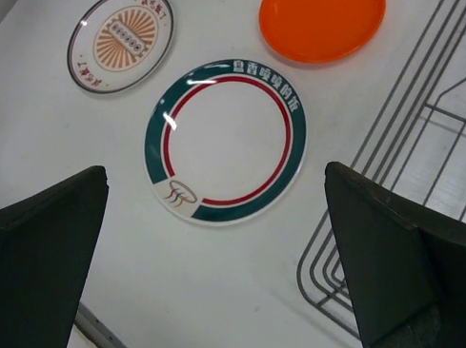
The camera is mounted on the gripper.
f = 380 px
Which side border of the image, left or right, has less space between it and the dish rack at pixel (x=448, y=142)?
right
If the goal is to get the orange plate at pixel (x=323, y=9) farther from the photo's vertical midline, should I tap its right or left side?
left
If the image were rotated by two quarter turns, would the orange plate at pixel (x=323, y=9) sit on the left or right?
left
Measured horizontally, which side edge of the photo is a longer distance from the dish rack at pixel (x=448, y=142): right or left?
left
